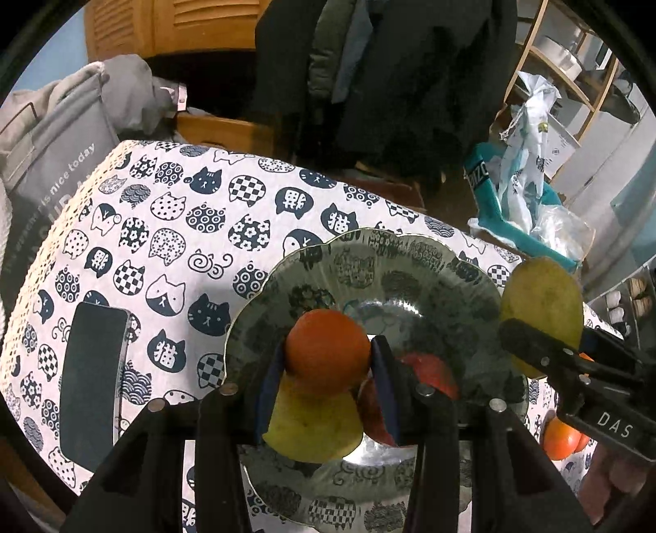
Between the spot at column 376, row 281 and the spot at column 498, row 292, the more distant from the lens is the spot at column 376, row 281.
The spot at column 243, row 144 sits 58.4 cm from the camera.
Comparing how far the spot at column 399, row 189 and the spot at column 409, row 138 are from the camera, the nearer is the spot at column 409, row 138.
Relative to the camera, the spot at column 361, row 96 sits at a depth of 31.6 cm.
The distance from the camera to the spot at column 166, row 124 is 51.3 cm.
